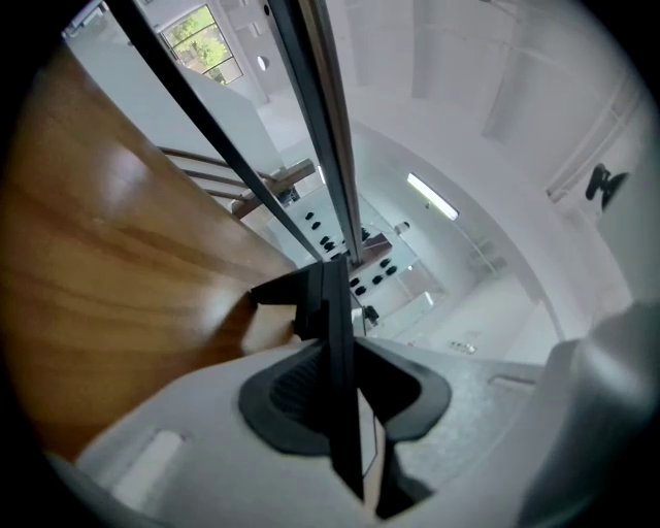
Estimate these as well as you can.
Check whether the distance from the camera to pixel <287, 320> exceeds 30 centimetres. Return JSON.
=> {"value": false}
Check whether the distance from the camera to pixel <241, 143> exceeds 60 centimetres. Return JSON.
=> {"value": true}
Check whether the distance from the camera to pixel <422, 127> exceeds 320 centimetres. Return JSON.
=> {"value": false}
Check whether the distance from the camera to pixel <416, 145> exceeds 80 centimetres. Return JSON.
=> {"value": true}
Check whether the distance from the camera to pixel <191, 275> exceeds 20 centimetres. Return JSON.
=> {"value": false}
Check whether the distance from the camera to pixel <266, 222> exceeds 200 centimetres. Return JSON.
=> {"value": true}
